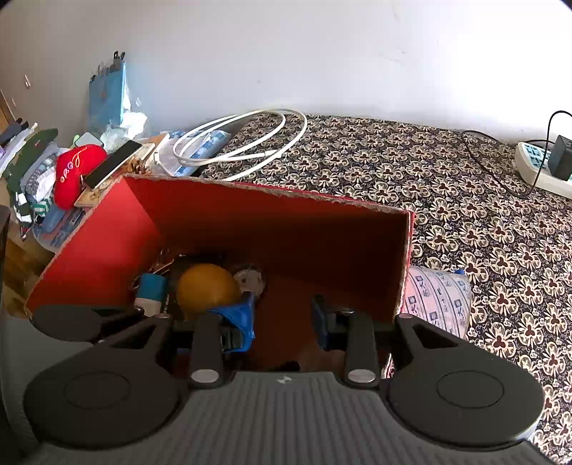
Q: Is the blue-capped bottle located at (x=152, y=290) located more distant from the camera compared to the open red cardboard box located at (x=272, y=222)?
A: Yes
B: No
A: A: Yes
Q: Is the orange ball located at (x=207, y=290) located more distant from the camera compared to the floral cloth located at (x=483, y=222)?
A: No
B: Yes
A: A: No
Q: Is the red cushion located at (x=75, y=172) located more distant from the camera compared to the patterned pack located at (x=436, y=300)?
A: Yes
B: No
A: A: Yes
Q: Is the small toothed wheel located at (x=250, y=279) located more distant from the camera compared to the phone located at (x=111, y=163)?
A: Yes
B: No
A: B: No
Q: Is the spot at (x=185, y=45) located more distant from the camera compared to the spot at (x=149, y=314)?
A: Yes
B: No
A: A: Yes
